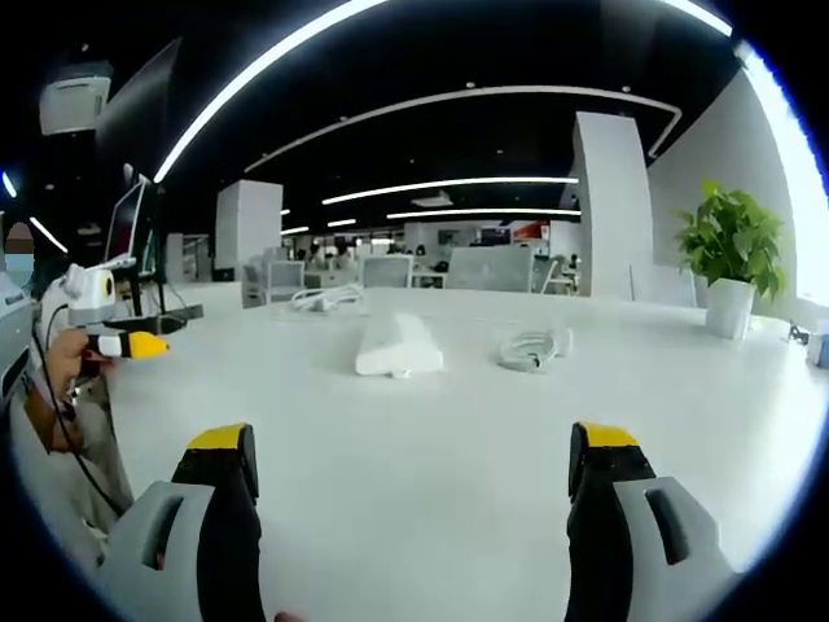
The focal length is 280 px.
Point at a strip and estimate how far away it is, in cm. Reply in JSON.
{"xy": [398, 344], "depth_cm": 30.7}
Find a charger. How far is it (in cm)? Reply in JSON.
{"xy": [531, 347], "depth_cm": 32.3}
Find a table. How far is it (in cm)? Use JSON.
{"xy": [415, 428], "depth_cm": 19.6}
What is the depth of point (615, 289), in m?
2.154
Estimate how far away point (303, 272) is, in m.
3.219
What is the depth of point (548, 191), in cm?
404.1
